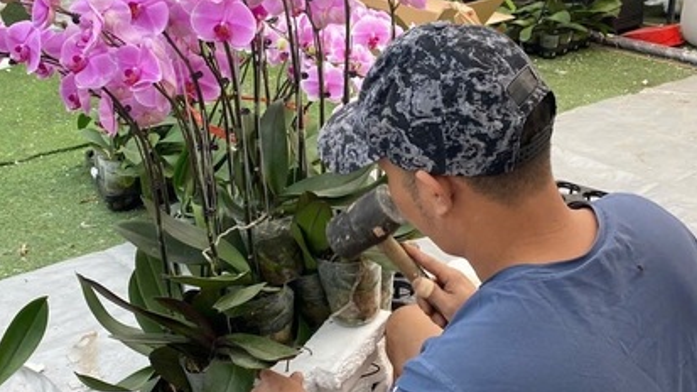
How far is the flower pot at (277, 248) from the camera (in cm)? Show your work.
Opposite edges: (266, 219), (287, 284)
Real span ≈ 9.3 cm
Span in pixels = √((287 − 266)² + (284 − 219)²) = 68 px
Focal length ≈ 890 px
Depth = focal length × real span / span in pixels = 890 × 9.3 / 68 = 121.7 cm
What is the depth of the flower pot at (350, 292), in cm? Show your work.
Opposite edges: (349, 261), (349, 326)
Real span ≈ 8.9 cm
Span in pixels = 326 − 261 = 65 px
Depth = focal length × real span / span in pixels = 890 × 8.9 / 65 = 121.9 cm
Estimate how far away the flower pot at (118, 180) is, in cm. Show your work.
Opposite edges: (97, 151), (123, 212)
Real span ≈ 19.4 cm
Span in pixels = √((123 − 97)² + (212 − 151)²) = 66 px
Depth = focal length × real span / span in pixels = 890 × 19.4 / 66 = 261.6 cm
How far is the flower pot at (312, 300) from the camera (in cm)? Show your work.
Opposite edges: (301, 275), (320, 326)
Real span ≈ 7.6 cm
Span in pixels = √((320 − 301)² + (326 − 275)²) = 54 px
Depth = focal length × real span / span in pixels = 890 × 7.6 / 54 = 125.3 cm
